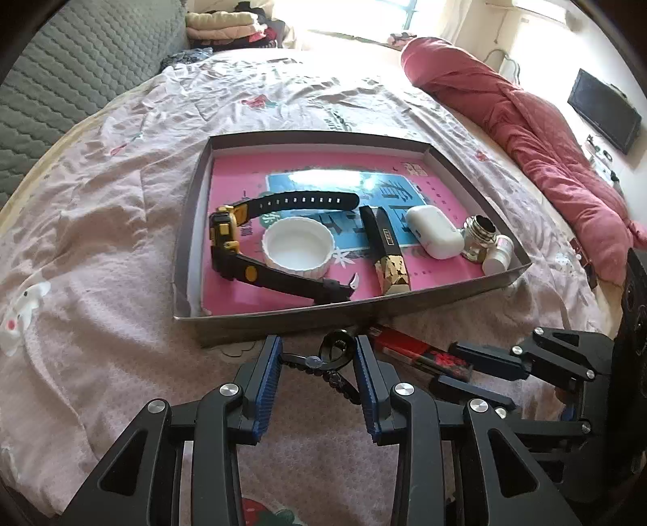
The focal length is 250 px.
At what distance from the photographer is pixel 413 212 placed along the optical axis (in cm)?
20.9

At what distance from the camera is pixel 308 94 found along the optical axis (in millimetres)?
433

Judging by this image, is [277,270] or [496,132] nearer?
[277,270]

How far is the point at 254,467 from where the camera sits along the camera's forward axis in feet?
0.34

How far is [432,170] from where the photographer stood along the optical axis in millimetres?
303

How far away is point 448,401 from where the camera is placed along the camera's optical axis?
122 mm

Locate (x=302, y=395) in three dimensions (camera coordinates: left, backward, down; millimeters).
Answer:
(10, -133, 68)

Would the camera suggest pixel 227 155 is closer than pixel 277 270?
No

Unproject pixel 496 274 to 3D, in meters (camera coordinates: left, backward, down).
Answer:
(-0.141, -0.163, -0.002)

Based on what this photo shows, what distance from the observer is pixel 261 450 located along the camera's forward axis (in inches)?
4.34

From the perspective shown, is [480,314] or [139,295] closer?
[139,295]

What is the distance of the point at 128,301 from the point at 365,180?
25.2 centimetres

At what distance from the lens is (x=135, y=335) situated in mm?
124

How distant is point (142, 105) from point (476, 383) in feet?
2.29

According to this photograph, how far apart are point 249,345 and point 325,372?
0.06 m

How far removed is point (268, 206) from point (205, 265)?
0.07 m

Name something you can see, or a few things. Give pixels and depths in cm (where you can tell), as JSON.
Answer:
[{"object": "metal jar", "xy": [480, 239], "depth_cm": 19.5}, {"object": "white case", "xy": [432, 230], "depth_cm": 19.5}, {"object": "white cap", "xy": [297, 247], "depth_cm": 17.2}, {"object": "grey quilted headboard", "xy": [60, 80]}, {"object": "black key ring", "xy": [338, 351]}, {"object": "rolled red quilt", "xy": [525, 121]}]

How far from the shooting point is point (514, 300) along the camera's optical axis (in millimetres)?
201
